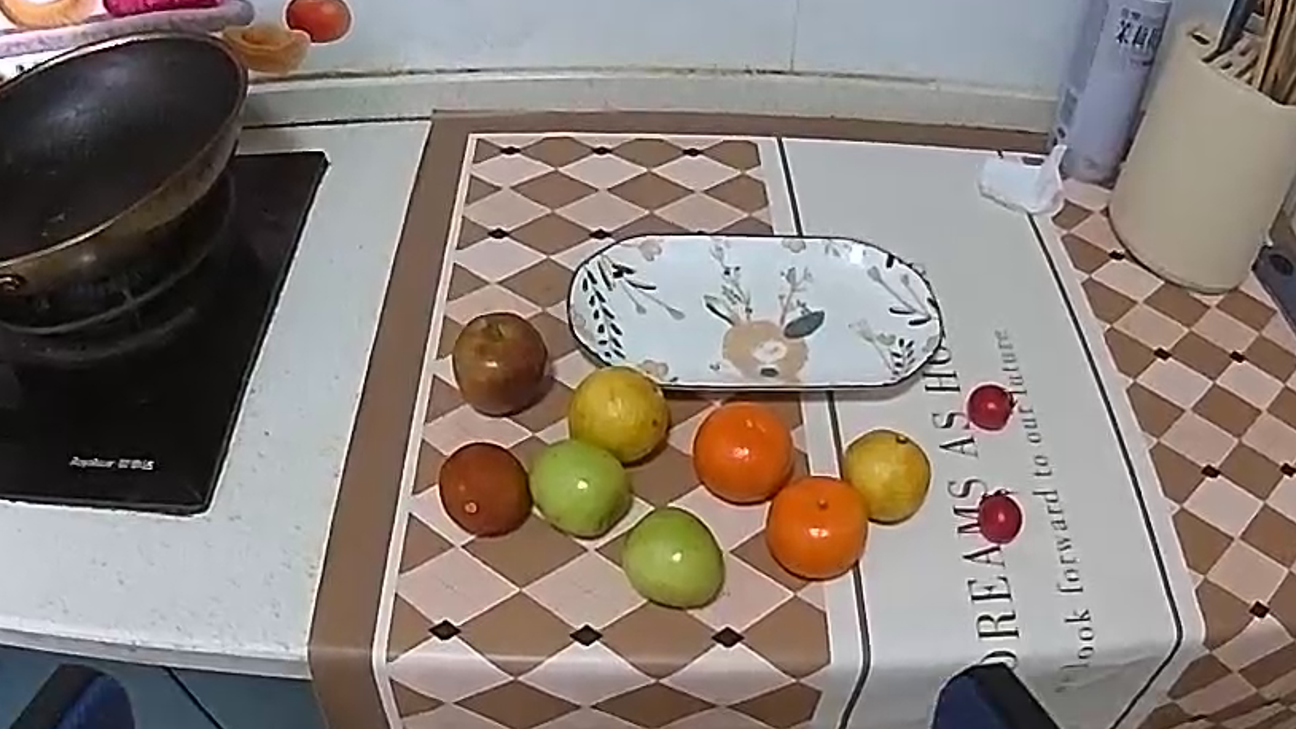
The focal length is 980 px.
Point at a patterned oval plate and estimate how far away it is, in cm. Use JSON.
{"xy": [691, 311], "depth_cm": 72.5}
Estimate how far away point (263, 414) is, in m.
0.688
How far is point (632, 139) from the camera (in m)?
0.886
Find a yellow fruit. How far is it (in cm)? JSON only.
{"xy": [620, 411], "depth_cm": 60.6}
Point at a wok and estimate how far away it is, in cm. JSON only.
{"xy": [117, 137], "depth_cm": 79.3}
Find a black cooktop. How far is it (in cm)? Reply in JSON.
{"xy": [124, 432], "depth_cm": 67.9}
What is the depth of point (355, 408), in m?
0.689
